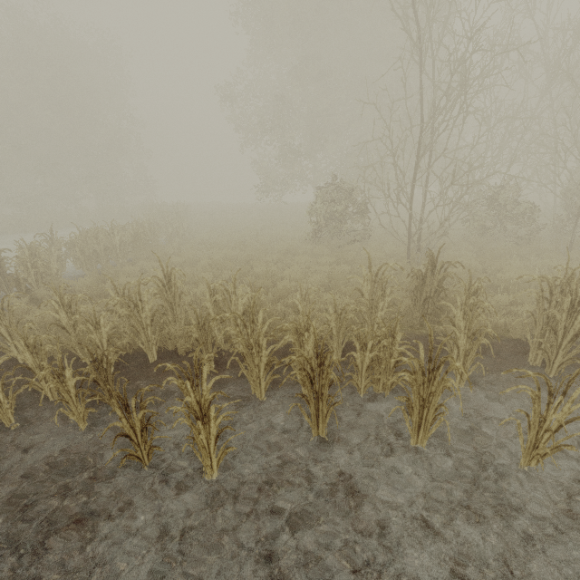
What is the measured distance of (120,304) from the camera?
6137 millimetres

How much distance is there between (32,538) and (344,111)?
83.9ft

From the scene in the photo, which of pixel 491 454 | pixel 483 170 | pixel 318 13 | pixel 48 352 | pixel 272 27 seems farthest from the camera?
pixel 272 27

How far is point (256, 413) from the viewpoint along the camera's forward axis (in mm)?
4633

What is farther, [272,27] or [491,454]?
[272,27]

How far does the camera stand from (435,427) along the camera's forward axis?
3.58 metres

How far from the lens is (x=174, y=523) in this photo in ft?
10.6

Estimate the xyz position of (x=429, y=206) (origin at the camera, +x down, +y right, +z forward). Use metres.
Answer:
(-6.78, 11.25, 23.45)

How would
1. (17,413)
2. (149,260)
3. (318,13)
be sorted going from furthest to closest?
(318,13) → (149,260) → (17,413)

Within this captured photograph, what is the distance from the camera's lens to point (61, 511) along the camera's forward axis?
3.40 metres

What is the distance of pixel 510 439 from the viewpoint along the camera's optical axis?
4012mm

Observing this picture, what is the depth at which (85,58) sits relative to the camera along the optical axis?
28.8 metres

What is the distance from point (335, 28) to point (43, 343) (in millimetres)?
23345

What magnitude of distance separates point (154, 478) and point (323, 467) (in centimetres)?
218

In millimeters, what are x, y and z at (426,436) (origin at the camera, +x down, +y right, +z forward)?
(1918, 1788, 3801)

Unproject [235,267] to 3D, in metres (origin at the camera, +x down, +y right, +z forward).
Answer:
(-0.82, -2.02, 10.69)

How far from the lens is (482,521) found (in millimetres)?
3123

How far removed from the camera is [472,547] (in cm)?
292

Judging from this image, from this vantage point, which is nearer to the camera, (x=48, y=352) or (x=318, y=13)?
(x=48, y=352)

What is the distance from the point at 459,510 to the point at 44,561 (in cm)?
442

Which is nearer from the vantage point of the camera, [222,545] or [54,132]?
[222,545]

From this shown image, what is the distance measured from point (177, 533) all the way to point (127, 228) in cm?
1546

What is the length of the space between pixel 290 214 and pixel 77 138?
20337mm
